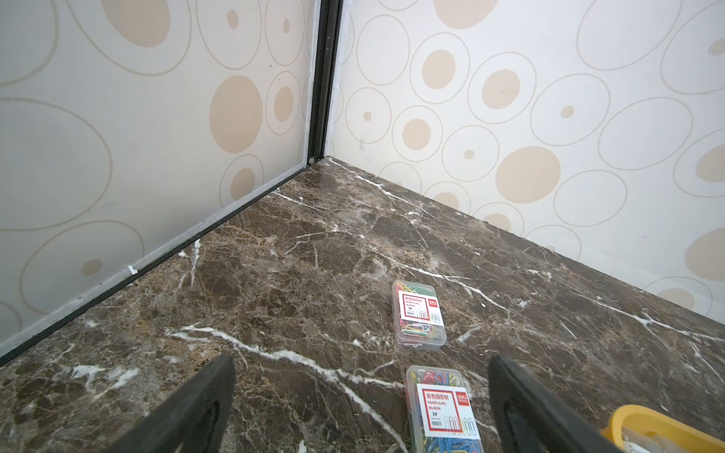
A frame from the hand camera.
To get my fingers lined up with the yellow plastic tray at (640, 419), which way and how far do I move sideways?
Right by 223 millimetres
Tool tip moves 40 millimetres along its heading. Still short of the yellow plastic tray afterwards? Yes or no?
Yes
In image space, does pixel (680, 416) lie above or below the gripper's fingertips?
Below
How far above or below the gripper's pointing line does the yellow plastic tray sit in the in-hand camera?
Down by 131 millimetres
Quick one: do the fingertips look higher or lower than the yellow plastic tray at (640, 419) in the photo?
Higher
